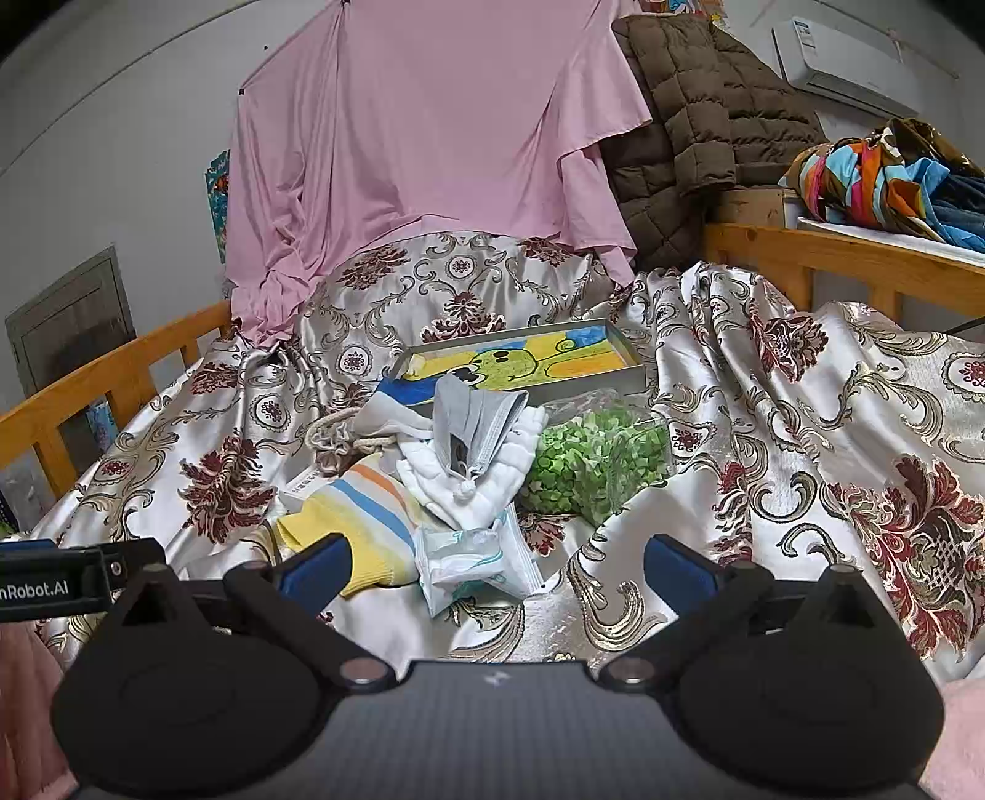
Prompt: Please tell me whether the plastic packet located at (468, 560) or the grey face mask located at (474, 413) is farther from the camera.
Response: The grey face mask sits farther back.

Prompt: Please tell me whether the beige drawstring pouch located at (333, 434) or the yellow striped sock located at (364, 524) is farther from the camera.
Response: The beige drawstring pouch sits farther back.

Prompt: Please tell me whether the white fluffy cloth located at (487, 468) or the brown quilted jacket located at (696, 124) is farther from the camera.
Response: The brown quilted jacket sits farther back.

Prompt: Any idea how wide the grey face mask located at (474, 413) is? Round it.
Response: 7 cm wide.

